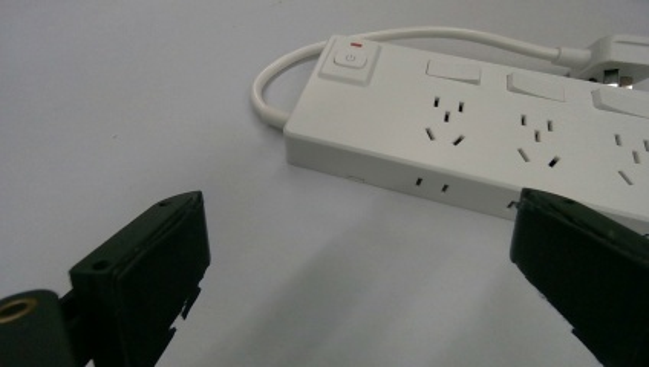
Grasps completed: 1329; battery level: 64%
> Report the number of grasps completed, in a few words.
1329 grasps
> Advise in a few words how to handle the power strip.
Grip its sides; don't pull the cable.
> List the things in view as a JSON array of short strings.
["white power strip", "white cable", "white plug", "black gripper fingers", "pale tabletop"]
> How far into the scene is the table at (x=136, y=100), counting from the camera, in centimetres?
21.0
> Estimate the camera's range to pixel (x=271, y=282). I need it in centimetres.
14.9
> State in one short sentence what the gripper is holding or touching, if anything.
The gripper isn't holding anything.
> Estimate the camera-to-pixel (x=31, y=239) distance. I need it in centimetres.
16.0
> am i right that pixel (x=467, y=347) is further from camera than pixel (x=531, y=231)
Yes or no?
yes
